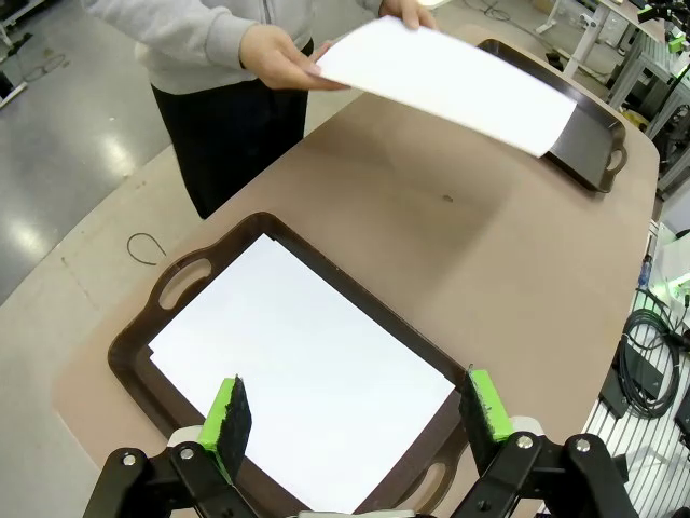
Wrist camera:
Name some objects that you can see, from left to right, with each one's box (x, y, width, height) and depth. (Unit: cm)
1. brown tray: [108, 213, 359, 304]; 41.3 cm
2. brown tray: [478, 39, 149, 154]; 66.0 cm
3. black coiled cable: [618, 305, 70, 115]; 56.1 cm

